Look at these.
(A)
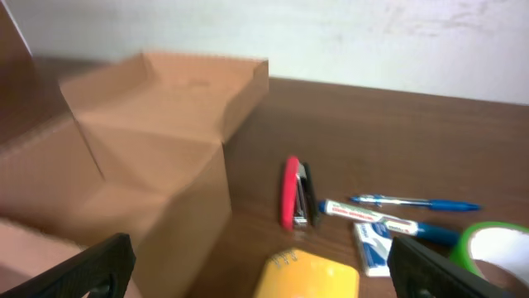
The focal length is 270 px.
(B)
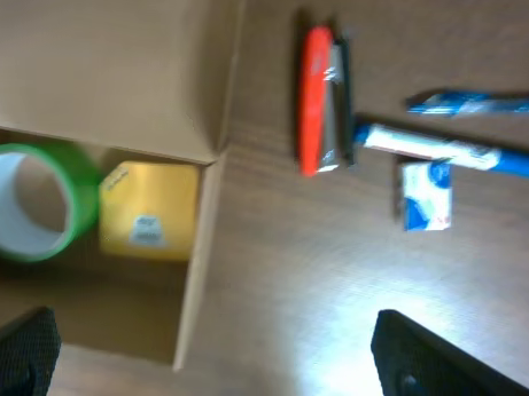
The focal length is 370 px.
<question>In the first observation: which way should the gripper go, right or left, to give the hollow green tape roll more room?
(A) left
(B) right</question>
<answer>A</answer>
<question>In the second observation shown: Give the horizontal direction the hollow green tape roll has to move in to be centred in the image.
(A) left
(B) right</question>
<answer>B</answer>
